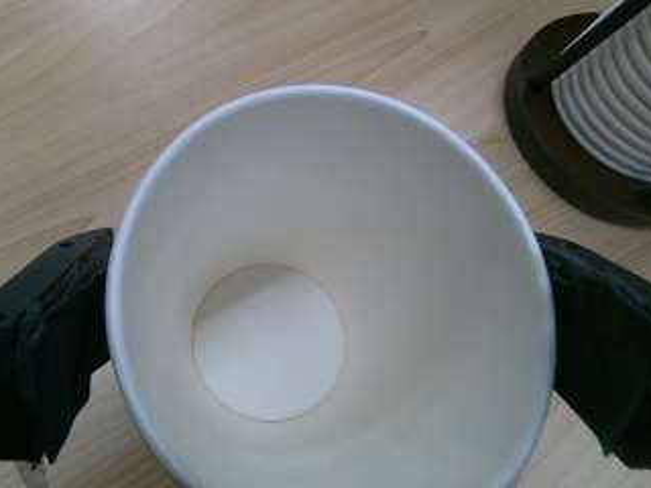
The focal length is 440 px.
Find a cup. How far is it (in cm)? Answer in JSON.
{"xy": [330, 306], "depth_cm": 14.9}
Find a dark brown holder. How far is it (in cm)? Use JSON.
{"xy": [625, 200], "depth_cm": 17.8}
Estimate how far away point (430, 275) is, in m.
0.094
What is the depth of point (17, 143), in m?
0.167
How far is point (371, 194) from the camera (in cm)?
9.6
